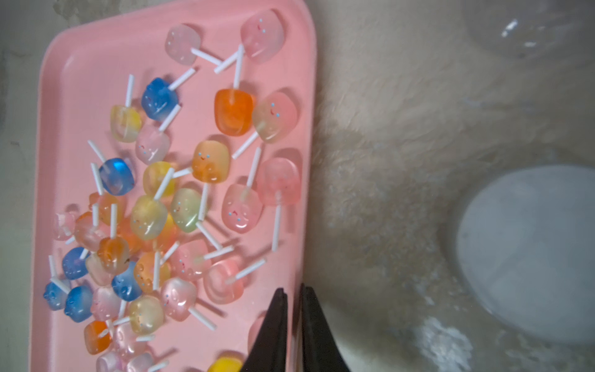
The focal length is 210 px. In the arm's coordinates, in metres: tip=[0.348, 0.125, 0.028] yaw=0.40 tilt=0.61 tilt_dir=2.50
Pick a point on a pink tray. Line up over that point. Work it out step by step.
Pink tray: at (61, 97)
Going straight down, the gripper lands at: (300, 296)
Error right in the picture ≈ -0.206 m
Error up in the picture ≈ 0.121 m
Picture right, in the arm's axes = (cos(yaw), sin(yaw)) = (cos(0.40), sin(0.40)) = (0.921, 0.389)
Picture up, in the arm's axes = (-sin(yaw), cos(yaw)) = (-0.389, 0.921)
Move = error right · picture right + error up · picture up = -0.206 · (0.921, 0.389) + 0.121 · (-0.389, 0.921) = (-0.237, 0.031) m
Goal = tip + move = (0.348, 0.125) + (-0.237, 0.031) = (0.111, 0.156) m
Length of the move = √((-0.237)² + 0.031²) = 0.239 m
Lined up to begin with (within 0.02 m)? 0.239 ≥ 0.02, so no
